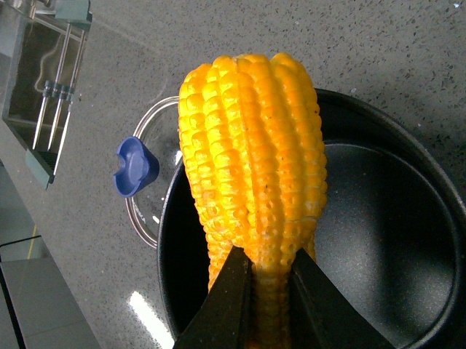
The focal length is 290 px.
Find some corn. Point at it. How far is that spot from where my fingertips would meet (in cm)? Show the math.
Where the fingertips would meet: pixel (256, 243), depth ≈ 10.0 cm
Corn: pixel (251, 143), depth ≈ 8.5 cm
Ahead = object depth - fingertip depth = 8.5 - 10.0 = -1.5 cm
Right of the fingertips ≈ -0.3 cm
Down from the fingertips ≈ -3.3 cm
Total distance = sqrt(ahead^2 + right^2 + down^2) = sqrt((-1.5)^2 + (-0.3)^2 + (-3.3)^2) = 3.6 cm
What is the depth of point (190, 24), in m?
0.33
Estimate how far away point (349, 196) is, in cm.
19.7
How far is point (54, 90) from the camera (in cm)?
67.3
